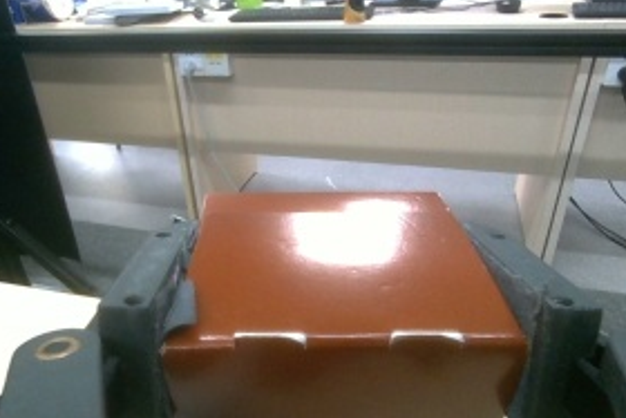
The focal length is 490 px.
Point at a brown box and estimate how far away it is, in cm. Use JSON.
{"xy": [343, 367], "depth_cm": 7.2}
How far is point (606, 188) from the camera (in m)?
1.87
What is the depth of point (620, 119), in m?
1.22
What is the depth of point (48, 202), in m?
1.32
